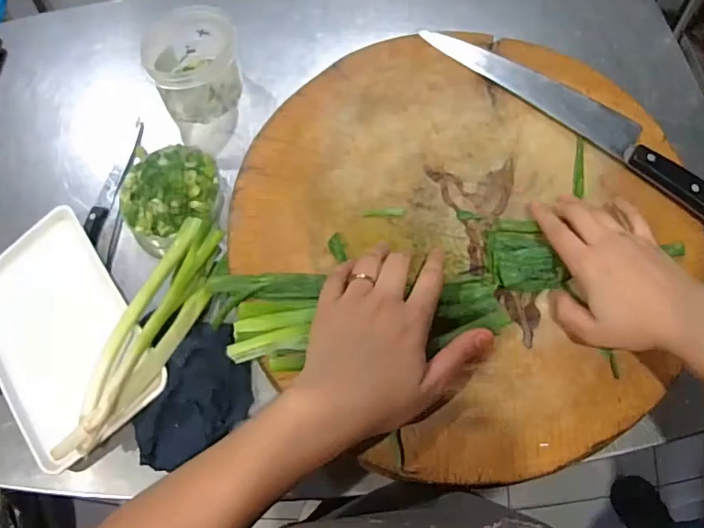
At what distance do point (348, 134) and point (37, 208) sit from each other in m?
0.327

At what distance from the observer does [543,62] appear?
18.93 inches

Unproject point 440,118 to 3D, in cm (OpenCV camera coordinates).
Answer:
(7.5, -12.3, 46.3)

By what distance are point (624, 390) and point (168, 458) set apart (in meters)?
0.348

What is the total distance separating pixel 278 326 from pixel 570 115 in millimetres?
303

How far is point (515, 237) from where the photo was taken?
16.09 inches

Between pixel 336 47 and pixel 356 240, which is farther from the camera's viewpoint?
pixel 336 47

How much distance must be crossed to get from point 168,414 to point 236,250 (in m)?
0.141

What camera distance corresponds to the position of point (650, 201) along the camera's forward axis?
1.392 ft

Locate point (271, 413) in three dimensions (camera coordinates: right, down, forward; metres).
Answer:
(-0.047, 0.087, 0.320)

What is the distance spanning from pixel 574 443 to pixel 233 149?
1.324 ft

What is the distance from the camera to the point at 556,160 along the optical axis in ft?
1.449

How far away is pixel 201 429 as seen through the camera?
0.426 metres

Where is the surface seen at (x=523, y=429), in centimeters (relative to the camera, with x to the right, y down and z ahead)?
(11.3, 11.3, 35.7)

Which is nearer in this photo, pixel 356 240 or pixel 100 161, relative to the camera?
pixel 356 240

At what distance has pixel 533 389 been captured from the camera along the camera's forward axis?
14.50 inches

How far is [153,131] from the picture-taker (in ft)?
1.829

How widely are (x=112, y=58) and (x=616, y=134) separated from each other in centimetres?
55.8

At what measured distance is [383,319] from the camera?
1.102 ft

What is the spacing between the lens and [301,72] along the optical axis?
58.1 centimetres
